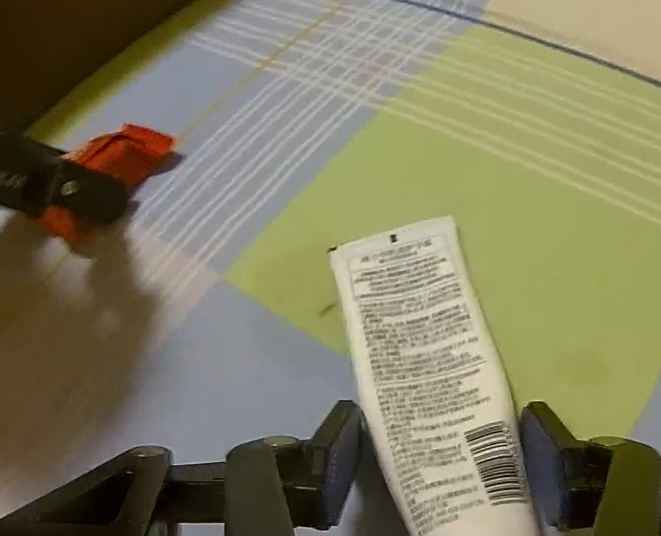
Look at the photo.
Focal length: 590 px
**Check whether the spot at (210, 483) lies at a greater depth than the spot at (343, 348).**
No

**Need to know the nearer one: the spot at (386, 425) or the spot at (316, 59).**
Between the spot at (386, 425) and the spot at (316, 59), the one closer to the camera is the spot at (386, 425).

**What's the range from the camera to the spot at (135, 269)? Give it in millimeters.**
The spot at (135, 269) lies at roughly 225 millimetres from the camera.

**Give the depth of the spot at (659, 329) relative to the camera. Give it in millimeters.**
The depth of the spot at (659, 329) is 162 millimetres.

